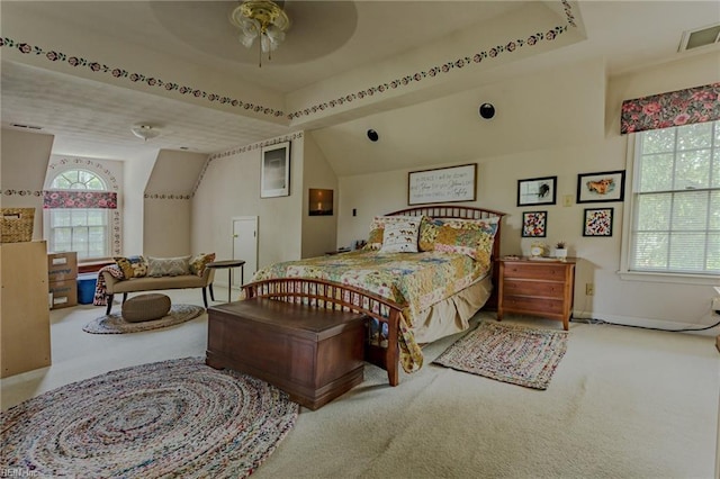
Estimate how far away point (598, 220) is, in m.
3.695
